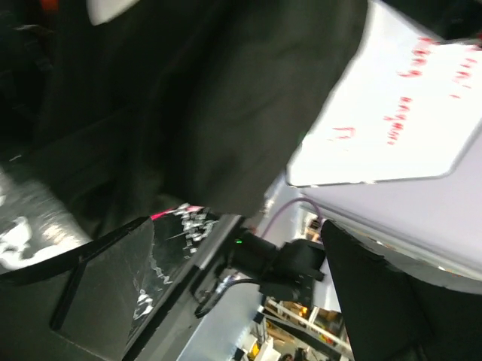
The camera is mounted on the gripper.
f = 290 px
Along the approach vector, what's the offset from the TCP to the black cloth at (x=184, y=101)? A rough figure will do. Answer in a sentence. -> Along where the gripper points, the separation between its tips and the black cloth at (x=184, y=101) is 4 centimeters.
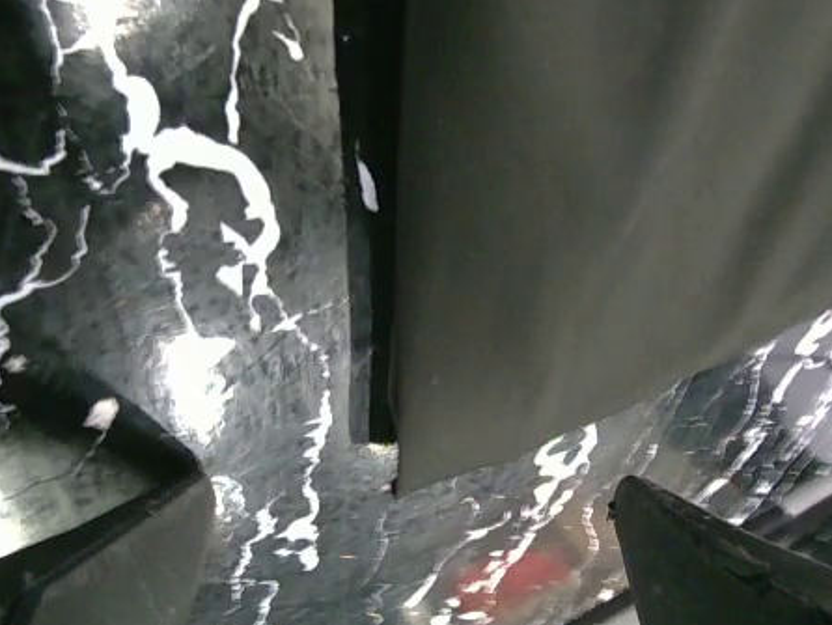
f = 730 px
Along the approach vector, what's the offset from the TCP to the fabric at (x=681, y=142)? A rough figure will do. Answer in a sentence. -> Along where the gripper points, the separation between its tips and the fabric at (x=681, y=142) is 4 centimeters.
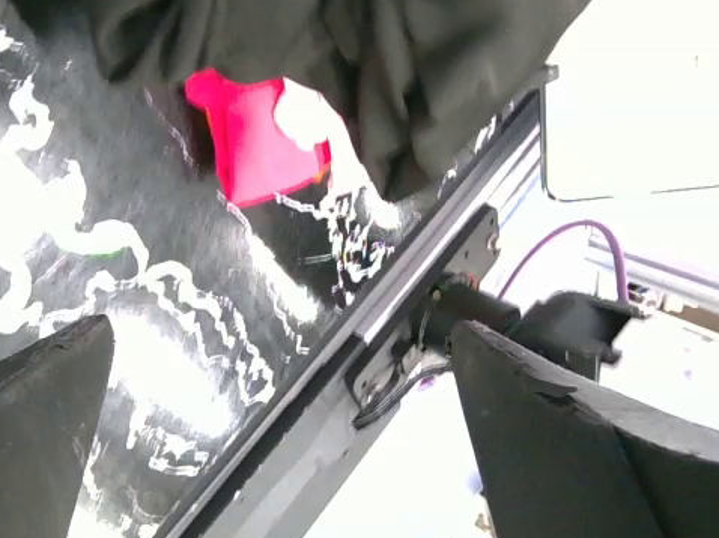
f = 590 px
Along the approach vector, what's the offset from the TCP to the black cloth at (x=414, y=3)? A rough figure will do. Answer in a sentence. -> Along where the gripper points, the separation between its tips and the black cloth at (x=414, y=3) is 11 centimeters.
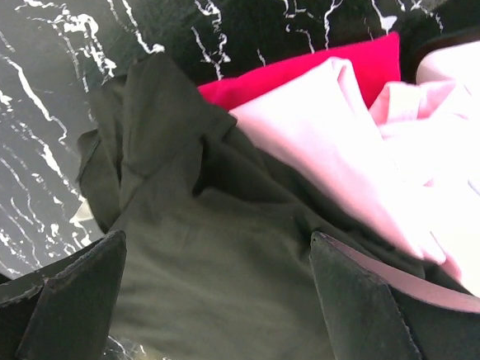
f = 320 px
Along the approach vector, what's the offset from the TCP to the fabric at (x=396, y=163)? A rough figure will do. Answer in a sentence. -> Along where the gripper points, the separation between its tips and the fabric at (x=396, y=163) is 3 centimeters.
